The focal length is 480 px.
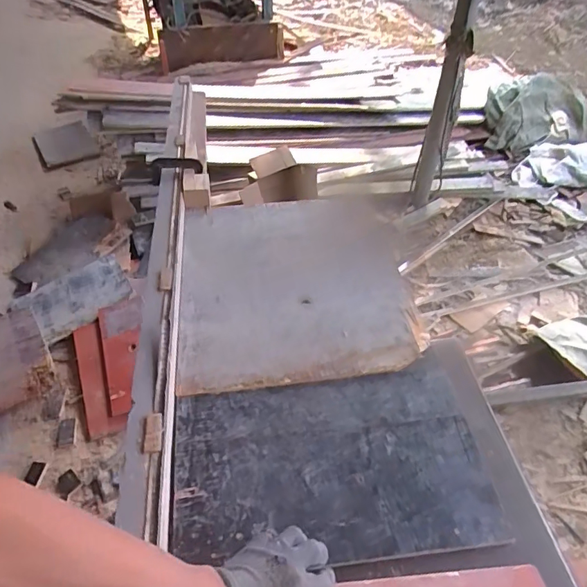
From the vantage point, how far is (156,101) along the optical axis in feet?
8.094

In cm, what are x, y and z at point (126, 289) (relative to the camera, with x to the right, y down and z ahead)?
(-69.4, -1.6, 200.1)

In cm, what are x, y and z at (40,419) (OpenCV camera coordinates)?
(-90.1, 44.7, 171.6)

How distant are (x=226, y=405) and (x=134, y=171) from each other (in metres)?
1.971

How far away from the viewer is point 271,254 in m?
1.061

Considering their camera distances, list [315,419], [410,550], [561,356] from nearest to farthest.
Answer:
[410,550] < [315,419] < [561,356]

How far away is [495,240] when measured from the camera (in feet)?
7.507

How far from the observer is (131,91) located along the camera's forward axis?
8.522 ft

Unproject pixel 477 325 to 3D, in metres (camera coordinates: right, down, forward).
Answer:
(0.691, 0.121, 1.811)

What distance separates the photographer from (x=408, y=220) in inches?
89.49

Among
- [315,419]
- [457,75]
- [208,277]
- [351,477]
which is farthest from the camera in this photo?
[457,75]

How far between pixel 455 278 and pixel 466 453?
141.2 centimetres

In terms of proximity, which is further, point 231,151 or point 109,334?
point 231,151

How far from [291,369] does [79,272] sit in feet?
5.178

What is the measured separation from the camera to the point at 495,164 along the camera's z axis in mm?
2626

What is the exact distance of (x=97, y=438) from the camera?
5.356 ft

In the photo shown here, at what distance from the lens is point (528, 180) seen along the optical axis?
2.603 meters

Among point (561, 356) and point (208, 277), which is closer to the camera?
point (208, 277)

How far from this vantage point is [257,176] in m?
2.162

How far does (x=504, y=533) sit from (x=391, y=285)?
47.4cm

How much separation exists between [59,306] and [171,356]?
57.25 inches

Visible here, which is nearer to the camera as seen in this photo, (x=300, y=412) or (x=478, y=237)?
(x=300, y=412)

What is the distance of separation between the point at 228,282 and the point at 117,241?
1438 millimetres
